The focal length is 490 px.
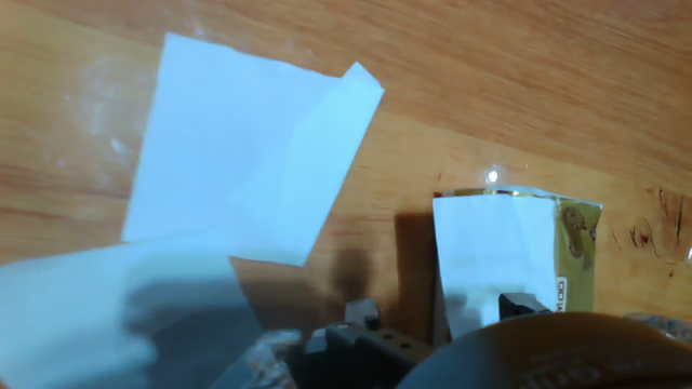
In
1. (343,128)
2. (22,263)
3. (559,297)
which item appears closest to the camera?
(22,263)

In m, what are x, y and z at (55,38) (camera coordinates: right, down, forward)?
(-0.153, -0.082, 0.252)

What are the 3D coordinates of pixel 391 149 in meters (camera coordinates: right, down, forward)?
(0.025, -0.031, 0.313)

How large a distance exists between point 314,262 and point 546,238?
0.440 ft

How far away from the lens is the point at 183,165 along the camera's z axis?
271 mm

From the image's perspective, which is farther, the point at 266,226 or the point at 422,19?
the point at 422,19

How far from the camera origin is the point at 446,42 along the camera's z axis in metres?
0.328

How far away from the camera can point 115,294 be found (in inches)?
10.13

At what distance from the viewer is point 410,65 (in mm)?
319

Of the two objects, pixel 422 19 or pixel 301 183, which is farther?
pixel 422 19

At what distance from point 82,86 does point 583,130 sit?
0.330 m

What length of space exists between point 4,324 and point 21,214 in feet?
0.179

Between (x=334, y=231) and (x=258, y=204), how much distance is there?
0.161 ft

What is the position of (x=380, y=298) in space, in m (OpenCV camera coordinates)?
(0.017, 0.064, 0.308)

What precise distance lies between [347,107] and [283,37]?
0.183 ft

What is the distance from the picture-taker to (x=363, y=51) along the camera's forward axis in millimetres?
308

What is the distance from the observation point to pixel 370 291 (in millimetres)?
306

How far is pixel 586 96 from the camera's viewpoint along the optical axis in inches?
14.41

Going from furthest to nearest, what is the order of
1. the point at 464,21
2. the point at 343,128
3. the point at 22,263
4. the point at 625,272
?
the point at 625,272
the point at 464,21
the point at 343,128
the point at 22,263

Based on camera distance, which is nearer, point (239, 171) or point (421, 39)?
point (239, 171)

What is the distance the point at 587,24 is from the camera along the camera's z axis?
367 millimetres

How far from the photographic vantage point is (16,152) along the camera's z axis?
246 millimetres

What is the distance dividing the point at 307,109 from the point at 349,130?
0.095 feet
